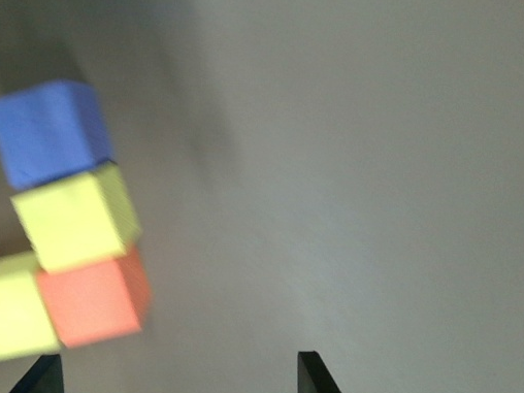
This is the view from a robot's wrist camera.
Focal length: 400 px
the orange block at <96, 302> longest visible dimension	0.09 m
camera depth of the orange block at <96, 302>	0.30 m
